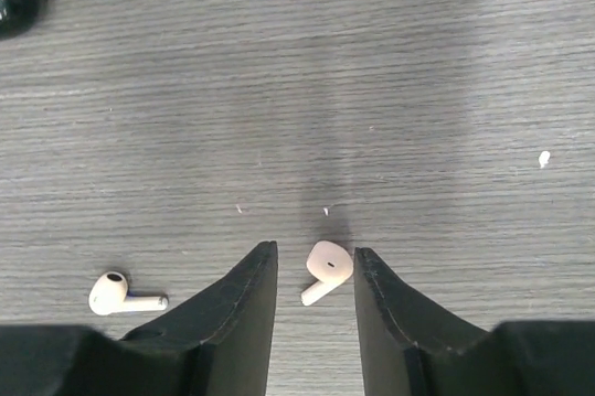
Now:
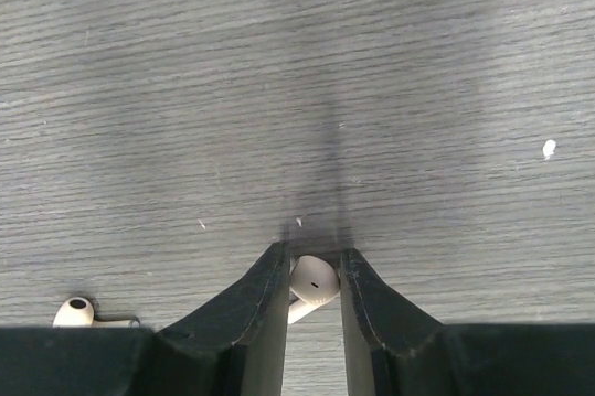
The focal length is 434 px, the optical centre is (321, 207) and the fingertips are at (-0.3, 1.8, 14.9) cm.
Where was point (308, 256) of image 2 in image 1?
[327, 241]
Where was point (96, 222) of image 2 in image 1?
[142, 202]
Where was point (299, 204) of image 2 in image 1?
[328, 195]
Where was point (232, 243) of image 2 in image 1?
[263, 227]
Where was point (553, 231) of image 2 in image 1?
[545, 231]
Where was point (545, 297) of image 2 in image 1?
[536, 291]
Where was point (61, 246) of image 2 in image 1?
[106, 223]
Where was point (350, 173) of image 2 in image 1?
[375, 170]
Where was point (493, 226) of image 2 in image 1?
[494, 224]
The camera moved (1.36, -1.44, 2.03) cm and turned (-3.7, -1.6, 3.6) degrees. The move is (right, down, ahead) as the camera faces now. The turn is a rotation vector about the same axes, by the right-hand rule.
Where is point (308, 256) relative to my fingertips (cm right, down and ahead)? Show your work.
Match in image 1: (327, 241)
Lens distortion: small
With the camera's turn undone = (327, 241) rotated by (3.7, 1.6, -3.6) degrees = (340, 212)
Parallax in y = 212 - 256 = -44 px
Pixels from centre = 212 - 207 = 5 px
Depth = (focal length * move down - pixels from centre * move ahead) / parallax = (434 * (-1.44) - 5 * 2.03) / (-44) = (-624.96 - 10.15) / (-44) = -635.11 / (-44) = 14.4 cm
Right of the camera = (x - centre x) * depth / focal length = (308 - 321) * 14.4 / 434 = -0.4 cm
Down from the camera = (y - centre y) * depth / focal length = (256 - 207) * 14.4 / 434 = 1.6 cm
Offset = (right, down, depth) - fingertips = (-0.4, 1.6, 14.4) - (-0.3, 1.8, 14.9) = (-0.1, -0.2, -0.5) cm
Is that point where the fingertips would close? yes
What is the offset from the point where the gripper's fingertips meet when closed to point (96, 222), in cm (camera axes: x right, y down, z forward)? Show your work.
Match in image 1: (142, 202)
Lens distortion: small
With the camera's turn undone = (142, 202) rotated by (3.7, 1.6, -3.6) degrees = (155, 185)
Parallax in x = 155 - 96 = 59 px
Pixels from centre = 155 - 321 = -166 px
Depth = (focal length * move right - pixels from centre * move ahead) / parallax = (434 * 1.36 - (-166) * 2.03) / 59 = (590.24 - (-336.98)) / 59 = 927.22 / 59 = 15.7 cm
Right of the camera = (x - centre x) * depth / focal length = (96 - 321) * 15.7 / 434 = -8.1 cm
Down from the camera = (y - centre y) * depth / focal length = (222 - 207) * 15.7 / 434 = 0.5 cm
Offset = (right, down, depth) - fingertips = (-8.1, 0.5, 15.7) - (-0.3, 1.8, 14.9) = (-7.8, -1.3, 0.8) cm
Is that point where the fingertips would close? no
